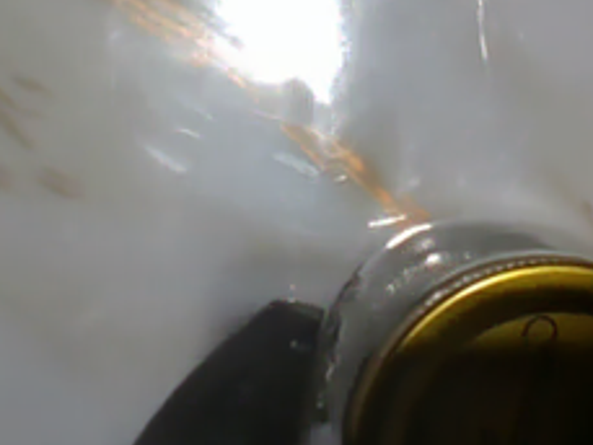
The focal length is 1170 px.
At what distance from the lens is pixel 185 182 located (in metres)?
0.282

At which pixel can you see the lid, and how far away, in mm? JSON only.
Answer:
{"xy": [547, 399], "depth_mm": 208}

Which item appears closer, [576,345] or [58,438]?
[576,345]

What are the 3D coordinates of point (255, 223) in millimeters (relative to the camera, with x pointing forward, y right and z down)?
(283, -10, 0)

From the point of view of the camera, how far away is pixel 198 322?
0.284 meters

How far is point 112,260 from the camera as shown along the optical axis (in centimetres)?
28.3

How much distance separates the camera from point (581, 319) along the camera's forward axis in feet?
0.675

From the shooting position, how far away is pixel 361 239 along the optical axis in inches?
11.15

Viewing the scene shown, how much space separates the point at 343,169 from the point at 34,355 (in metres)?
0.086

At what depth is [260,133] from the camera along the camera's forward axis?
282mm

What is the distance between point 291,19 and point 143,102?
0.133 feet

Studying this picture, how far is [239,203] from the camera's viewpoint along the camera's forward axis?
28.3 centimetres

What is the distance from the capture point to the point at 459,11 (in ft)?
0.922

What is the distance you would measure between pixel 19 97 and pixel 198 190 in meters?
0.048

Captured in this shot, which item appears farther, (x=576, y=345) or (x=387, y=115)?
(x=387, y=115)

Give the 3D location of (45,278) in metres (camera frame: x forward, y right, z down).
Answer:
(0.283, -0.060, 0.013)
